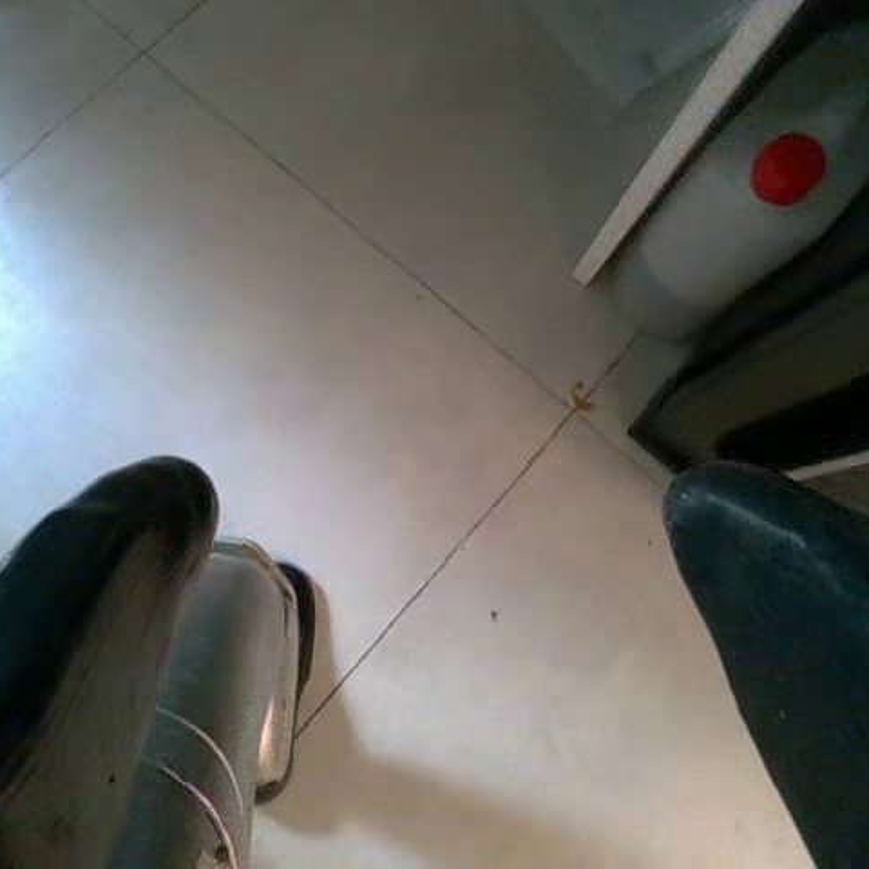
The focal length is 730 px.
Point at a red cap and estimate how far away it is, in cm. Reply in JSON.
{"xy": [786, 167], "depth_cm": 49.0}
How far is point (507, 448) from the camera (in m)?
0.702
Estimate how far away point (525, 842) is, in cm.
65.2
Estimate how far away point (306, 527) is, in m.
0.674
